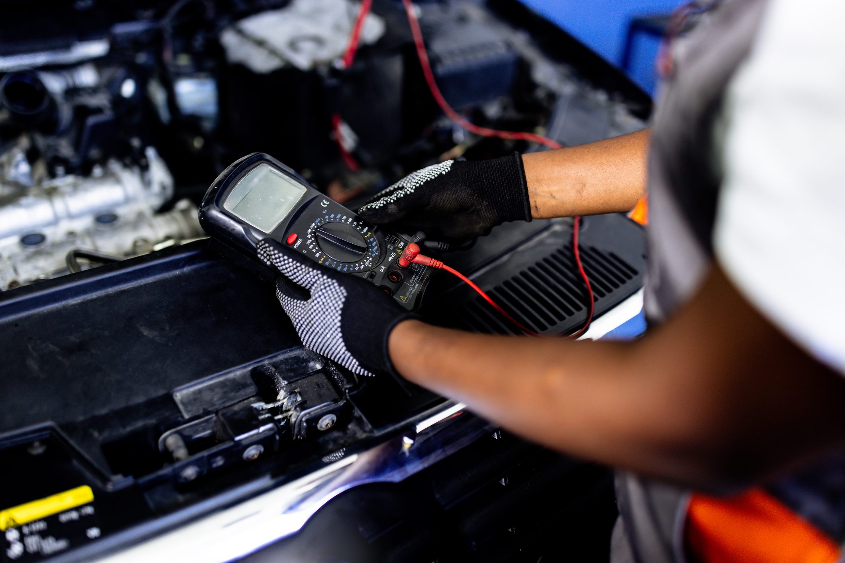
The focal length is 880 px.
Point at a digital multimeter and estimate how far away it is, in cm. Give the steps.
Location: (303, 227)
Edge pixels: (209, 188), (427, 281)
Span in pixels = sqrt((427 - 209)^2 + (281 - 188)^2) = 237 px
True span: about 17.5 cm
Distance from the camera = focal length * true span / span in pixels = 880 * 17.5 / 237 = 65.0 cm
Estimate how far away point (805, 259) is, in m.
0.39
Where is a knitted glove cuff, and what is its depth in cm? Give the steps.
Location: (502, 187)
Edge pixels: (487, 160), (524, 220)
Span in pixels = sqrt((524 - 487)^2 + (220 - 160)^2) = 70 px
True span: about 5.5 cm
Distance from the camera = focal length * true span / span in pixels = 880 * 5.5 / 70 = 69.1 cm
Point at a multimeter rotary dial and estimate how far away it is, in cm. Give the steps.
Location: (343, 243)
Edge pixels: (308, 229), (377, 257)
Span in pixels = sqrt((377 - 308)^2 + (257 - 229)^2) = 74 px
True span: about 5.5 cm
Distance from the camera = focal length * true span / span in pixels = 880 * 5.5 / 74 = 65.4 cm
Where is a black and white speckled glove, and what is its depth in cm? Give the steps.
Location: (454, 198)
Edge pixels: (358, 214), (527, 188)
Span in pixels = sqrt((527 - 358)^2 + (214 - 188)^2) = 171 px
True span: about 13.4 cm
Distance from the camera = focal length * true span / span in pixels = 880 * 13.4 / 171 = 69.0 cm
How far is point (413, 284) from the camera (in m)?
0.65
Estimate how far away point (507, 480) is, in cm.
65.2
